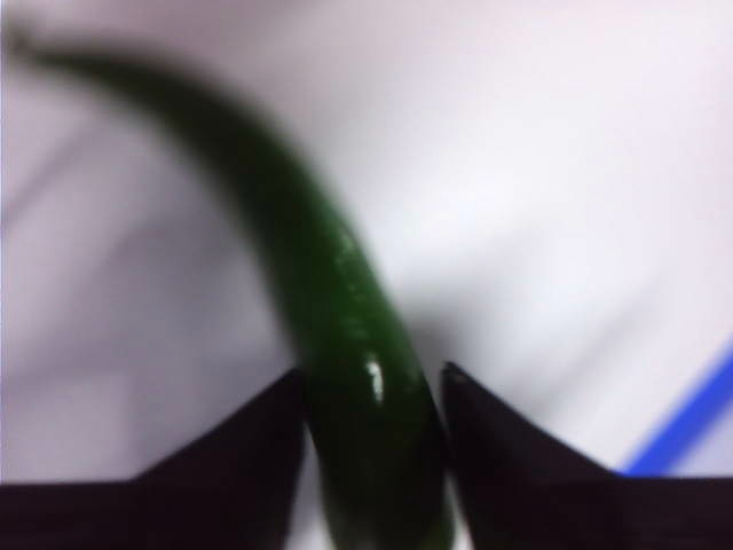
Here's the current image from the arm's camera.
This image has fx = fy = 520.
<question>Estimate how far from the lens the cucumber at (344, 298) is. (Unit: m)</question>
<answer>About 0.116 meters</answer>
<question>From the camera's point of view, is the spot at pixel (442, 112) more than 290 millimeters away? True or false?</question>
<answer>False</answer>
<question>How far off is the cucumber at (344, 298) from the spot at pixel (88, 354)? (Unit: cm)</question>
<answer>About 8.1 centimeters</answer>
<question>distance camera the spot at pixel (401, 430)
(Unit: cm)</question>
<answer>About 11.0 centimeters</answer>
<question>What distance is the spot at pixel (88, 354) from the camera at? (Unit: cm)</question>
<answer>About 14.6 centimeters</answer>
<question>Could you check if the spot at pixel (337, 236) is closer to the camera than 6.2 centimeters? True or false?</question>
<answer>False</answer>
